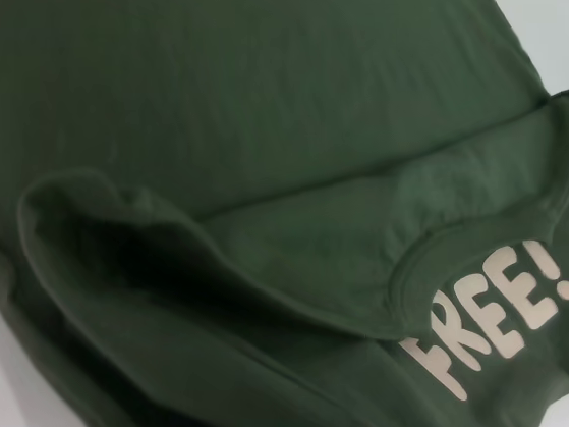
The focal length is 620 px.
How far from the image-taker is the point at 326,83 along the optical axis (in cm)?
37.0

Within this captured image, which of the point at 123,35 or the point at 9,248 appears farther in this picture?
the point at 123,35

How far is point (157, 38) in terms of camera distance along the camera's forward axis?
31.5 cm

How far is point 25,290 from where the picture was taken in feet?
0.763

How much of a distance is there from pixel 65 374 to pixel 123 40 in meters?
0.162

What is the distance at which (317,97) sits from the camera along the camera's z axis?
36.1 centimetres

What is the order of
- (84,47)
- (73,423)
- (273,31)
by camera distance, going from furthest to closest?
1. (273,31)
2. (84,47)
3. (73,423)

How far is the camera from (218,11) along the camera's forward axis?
1.139 ft

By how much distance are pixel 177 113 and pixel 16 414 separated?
0.151m

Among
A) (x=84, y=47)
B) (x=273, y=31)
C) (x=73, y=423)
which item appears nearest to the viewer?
(x=73, y=423)

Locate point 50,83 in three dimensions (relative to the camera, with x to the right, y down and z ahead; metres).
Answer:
(-0.101, -0.056, 0.272)

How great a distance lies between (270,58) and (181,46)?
0.055m

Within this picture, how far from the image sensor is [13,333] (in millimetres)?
228

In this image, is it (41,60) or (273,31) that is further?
(273,31)

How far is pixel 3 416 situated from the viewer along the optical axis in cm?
21.5

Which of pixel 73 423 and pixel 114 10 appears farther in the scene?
pixel 114 10

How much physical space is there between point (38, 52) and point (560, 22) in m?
0.572

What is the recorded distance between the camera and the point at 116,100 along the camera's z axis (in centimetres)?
28.6

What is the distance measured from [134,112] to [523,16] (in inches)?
18.30

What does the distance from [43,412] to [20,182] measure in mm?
88

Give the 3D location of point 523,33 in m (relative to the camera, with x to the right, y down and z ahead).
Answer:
(0.228, -0.172, 0.593)

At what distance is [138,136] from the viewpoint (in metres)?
0.286

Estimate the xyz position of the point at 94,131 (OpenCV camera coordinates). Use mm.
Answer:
(-83, -36, 273)
